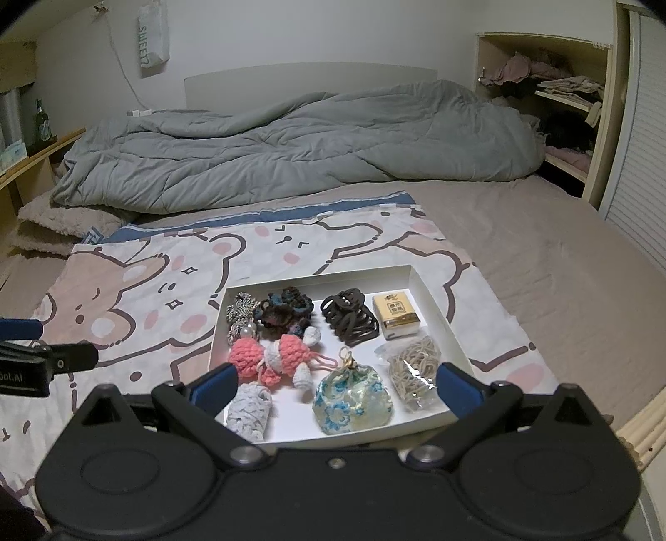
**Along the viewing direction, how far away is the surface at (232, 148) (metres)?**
That's 0.925 m.

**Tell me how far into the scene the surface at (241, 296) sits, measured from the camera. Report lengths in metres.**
I'd say 0.476 m.

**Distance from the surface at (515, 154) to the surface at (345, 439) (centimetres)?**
111.8 cm or so.

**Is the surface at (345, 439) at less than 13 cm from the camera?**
No

